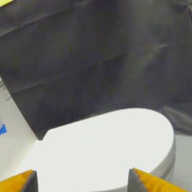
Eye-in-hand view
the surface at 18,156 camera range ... 53 cm
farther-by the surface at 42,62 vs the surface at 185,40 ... 20 cm
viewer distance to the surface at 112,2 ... 84 cm
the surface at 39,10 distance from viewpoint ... 82 cm
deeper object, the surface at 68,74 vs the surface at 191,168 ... The surface at 68,74
